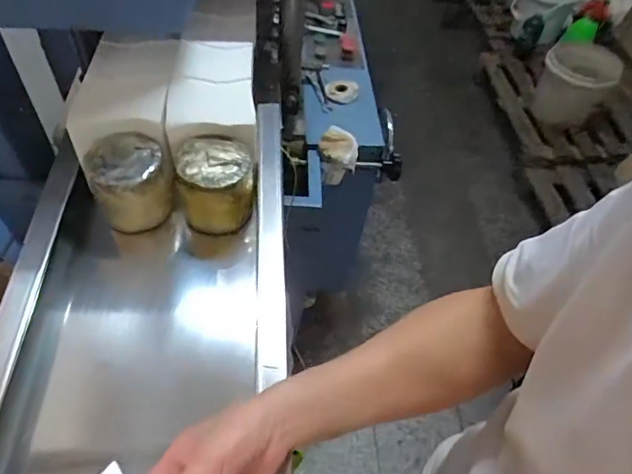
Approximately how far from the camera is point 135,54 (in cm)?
68.5

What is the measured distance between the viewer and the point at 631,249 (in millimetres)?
288

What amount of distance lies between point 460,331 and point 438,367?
0.132 ft

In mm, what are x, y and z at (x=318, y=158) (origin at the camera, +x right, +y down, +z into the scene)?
(4, -158, 966)

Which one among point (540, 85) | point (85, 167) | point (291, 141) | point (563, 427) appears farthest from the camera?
point (540, 85)

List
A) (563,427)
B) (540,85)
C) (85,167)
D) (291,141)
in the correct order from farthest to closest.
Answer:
(540,85)
(291,141)
(85,167)
(563,427)

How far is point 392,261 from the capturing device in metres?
1.802

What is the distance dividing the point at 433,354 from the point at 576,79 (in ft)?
6.732

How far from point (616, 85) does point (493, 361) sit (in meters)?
2.137

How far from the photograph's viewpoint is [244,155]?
0.606 metres

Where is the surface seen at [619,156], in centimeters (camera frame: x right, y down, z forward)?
(128.8, -34.5, 211.3)

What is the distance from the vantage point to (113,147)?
1.994ft

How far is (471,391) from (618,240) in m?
0.205

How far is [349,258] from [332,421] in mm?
1349

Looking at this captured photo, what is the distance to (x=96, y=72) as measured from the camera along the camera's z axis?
681mm

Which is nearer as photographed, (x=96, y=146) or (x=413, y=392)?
(x=413, y=392)

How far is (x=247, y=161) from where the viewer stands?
608mm

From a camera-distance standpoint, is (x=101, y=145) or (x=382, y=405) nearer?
(x=382, y=405)

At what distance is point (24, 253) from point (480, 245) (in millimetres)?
1833

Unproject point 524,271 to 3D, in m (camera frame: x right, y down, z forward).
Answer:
(0.168, 0.027, 0.400)

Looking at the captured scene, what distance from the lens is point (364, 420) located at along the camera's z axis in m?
0.423

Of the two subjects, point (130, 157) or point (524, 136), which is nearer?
point (130, 157)

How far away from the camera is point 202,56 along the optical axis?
27.62 inches
